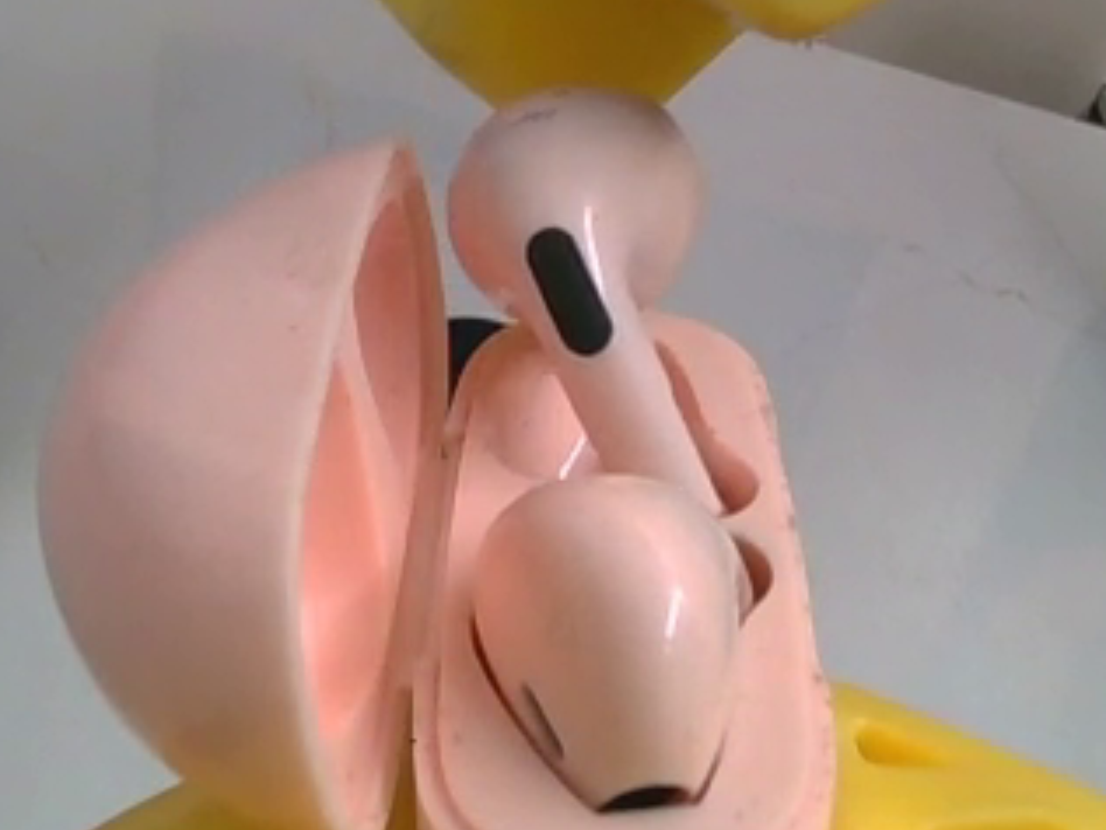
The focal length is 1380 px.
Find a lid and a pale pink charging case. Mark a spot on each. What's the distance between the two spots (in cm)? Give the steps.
Lid: at (243, 436), depth: about 6.1 cm
Pale pink charging case: at (267, 506), depth: about 5.8 cm
Gap across the image: about 0.3 cm
Depth gap = 6.1 - 5.8 = 0.3 cm
Total distance = sqrt(gap across the image^2 + depth gap^2) = sqrt(0.3^2 + 0.3^2) = 0.4 cm
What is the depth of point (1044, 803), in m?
0.070
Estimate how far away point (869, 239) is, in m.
0.489
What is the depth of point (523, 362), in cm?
8.7
